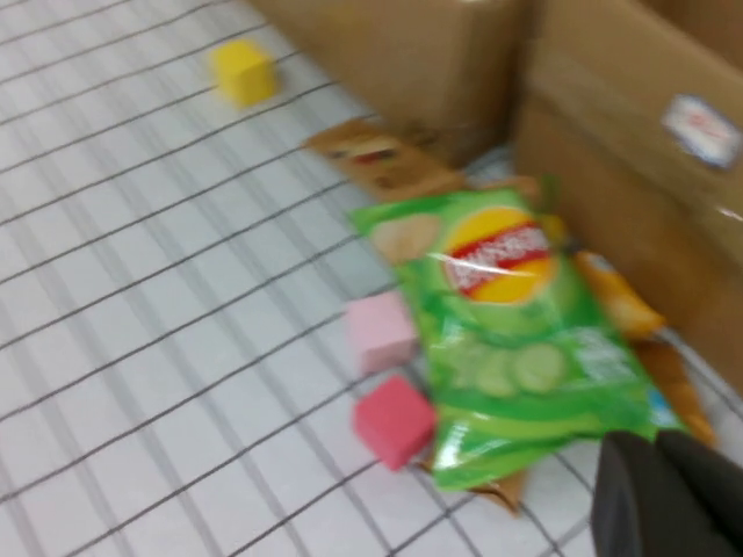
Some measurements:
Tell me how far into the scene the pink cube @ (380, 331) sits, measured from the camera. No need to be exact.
43cm
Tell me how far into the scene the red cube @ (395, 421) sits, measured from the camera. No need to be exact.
40cm
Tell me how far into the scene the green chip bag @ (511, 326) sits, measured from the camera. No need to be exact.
38cm
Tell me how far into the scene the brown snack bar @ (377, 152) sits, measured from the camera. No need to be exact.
52cm
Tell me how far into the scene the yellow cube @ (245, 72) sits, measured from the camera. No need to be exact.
54cm
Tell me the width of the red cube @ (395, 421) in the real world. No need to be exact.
5cm
